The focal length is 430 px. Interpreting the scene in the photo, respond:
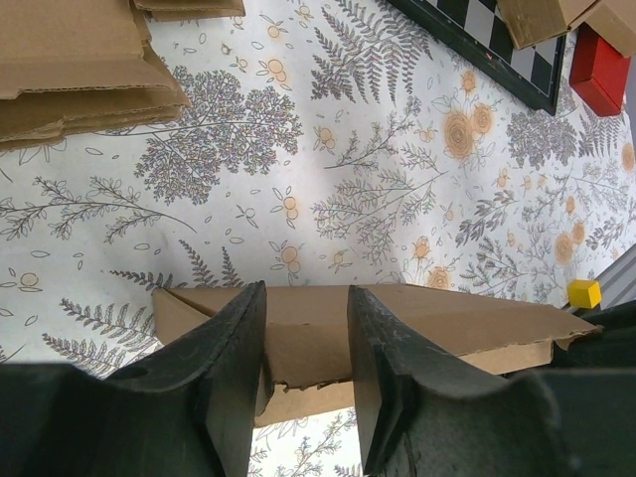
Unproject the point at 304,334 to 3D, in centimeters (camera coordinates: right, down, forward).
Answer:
(-0.5, 3.7, 16.3)

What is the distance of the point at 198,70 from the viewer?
27.0 cm

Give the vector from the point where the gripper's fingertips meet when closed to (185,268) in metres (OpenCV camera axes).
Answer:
(-0.080, -0.001, 0.116)

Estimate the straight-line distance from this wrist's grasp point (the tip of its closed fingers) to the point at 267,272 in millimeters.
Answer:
150

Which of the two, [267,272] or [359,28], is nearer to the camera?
[267,272]

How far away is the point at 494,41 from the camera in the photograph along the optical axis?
1.317 ft

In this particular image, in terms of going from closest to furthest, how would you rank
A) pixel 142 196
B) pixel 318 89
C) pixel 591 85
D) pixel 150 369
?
pixel 150 369 → pixel 142 196 → pixel 318 89 → pixel 591 85

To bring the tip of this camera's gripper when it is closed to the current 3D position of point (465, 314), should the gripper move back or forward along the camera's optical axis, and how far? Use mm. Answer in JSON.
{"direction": "forward", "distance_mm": 85}

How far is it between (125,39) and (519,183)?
0.399 metres

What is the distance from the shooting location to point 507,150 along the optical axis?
0.447 metres

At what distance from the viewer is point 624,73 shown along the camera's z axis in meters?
0.538

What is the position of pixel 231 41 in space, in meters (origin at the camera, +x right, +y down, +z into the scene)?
(-0.057, -0.130, 0.282)

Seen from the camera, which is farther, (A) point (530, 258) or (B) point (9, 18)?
(A) point (530, 258)

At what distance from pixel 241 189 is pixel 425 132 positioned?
0.607ft

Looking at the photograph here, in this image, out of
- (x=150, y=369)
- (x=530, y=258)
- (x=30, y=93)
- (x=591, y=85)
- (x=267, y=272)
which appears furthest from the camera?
(x=591, y=85)

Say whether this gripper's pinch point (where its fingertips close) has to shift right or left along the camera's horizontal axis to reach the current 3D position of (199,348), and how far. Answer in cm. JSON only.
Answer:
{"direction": "left", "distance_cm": 2.2}

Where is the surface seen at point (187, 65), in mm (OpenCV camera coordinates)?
(-81, -108, 266)

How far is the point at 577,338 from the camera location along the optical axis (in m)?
0.234

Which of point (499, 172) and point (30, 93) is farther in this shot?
point (499, 172)

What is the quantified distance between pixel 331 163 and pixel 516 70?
0.771ft

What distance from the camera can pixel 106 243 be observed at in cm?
24.1

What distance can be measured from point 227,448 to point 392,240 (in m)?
0.296

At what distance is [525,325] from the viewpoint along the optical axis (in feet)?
0.756

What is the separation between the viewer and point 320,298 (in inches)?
9.89

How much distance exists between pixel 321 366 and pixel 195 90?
199 mm

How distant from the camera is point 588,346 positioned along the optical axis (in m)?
0.225

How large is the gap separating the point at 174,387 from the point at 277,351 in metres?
0.087
